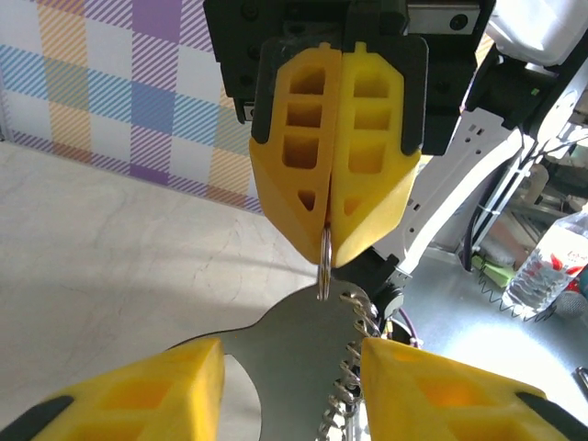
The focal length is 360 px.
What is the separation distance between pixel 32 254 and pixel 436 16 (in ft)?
1.82

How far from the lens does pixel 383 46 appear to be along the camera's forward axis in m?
0.11

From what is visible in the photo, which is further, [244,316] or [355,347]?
[244,316]

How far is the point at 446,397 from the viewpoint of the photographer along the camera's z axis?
0.07 meters

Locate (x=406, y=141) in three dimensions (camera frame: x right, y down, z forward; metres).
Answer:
(0.034, -0.023, 0.103)

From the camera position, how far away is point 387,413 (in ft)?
0.23

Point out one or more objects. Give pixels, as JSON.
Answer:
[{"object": "keyring", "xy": [325, 265]}]

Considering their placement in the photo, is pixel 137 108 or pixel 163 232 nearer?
pixel 163 232

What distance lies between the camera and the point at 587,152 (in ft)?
3.21

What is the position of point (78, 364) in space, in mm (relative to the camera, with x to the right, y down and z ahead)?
(-225, 152, 382)

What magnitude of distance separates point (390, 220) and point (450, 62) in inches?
2.91

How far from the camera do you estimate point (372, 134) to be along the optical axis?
10.5cm

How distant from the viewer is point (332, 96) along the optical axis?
107 mm

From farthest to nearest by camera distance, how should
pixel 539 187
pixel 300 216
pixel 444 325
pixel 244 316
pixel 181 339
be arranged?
pixel 539 187 → pixel 444 325 → pixel 244 316 → pixel 181 339 → pixel 300 216

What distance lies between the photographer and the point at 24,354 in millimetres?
377

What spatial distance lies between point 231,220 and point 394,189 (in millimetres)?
585

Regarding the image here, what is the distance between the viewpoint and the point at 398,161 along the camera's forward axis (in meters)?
0.10

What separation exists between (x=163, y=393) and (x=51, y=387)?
1.248ft
